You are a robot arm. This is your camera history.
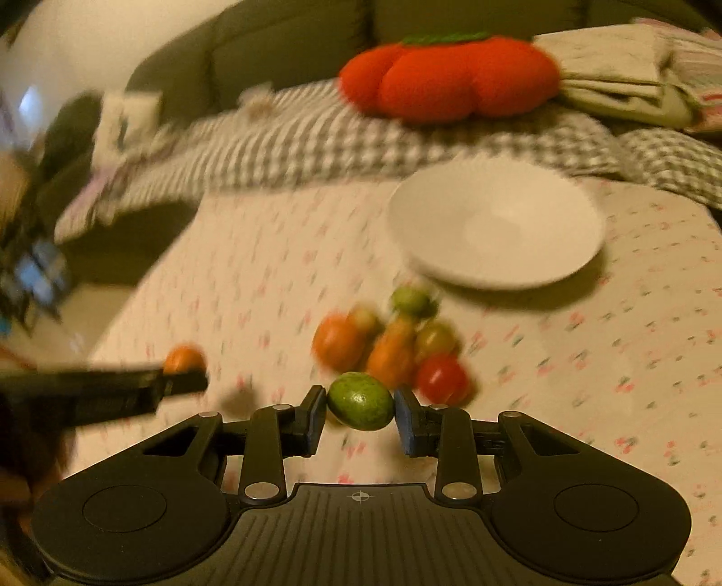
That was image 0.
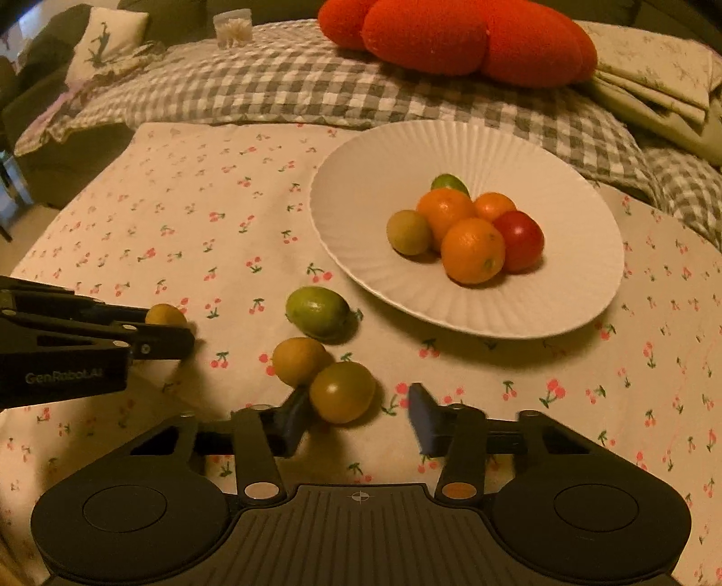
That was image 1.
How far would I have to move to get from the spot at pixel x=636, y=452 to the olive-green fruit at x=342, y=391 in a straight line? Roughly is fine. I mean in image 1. 18 cm
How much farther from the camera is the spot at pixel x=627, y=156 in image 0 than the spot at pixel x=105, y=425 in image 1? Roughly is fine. 21 cm
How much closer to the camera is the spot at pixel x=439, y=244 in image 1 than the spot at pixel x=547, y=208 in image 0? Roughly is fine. 11 cm
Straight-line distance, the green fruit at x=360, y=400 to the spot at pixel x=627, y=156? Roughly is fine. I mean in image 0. 57 cm
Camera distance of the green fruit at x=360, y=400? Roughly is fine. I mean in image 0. 13 cm
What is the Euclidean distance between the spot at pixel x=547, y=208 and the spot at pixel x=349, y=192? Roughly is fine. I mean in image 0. 25 cm
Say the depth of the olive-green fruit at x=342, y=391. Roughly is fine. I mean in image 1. 15 cm
